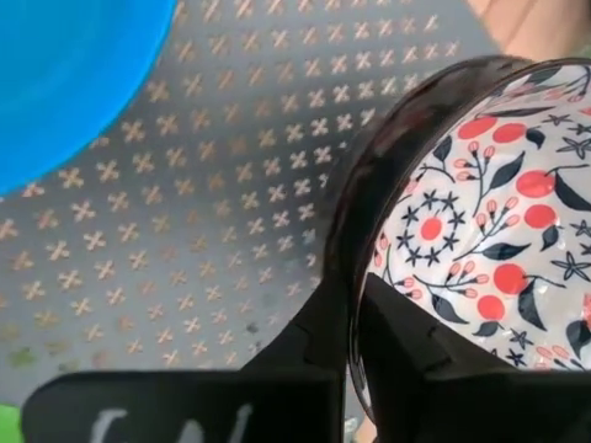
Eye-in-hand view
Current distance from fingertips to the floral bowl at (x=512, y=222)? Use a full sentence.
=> The floral bowl at (x=512, y=222) lies roughly 8.6 centimeters from the fingertips.
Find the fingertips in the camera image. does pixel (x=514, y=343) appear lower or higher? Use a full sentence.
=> Pixel (x=514, y=343) is lower in the camera image.
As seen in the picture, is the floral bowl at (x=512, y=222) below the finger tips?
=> No.
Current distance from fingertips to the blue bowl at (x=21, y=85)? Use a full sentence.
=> The blue bowl at (x=21, y=85) lies roughly 10.3 centimeters from the fingertips.
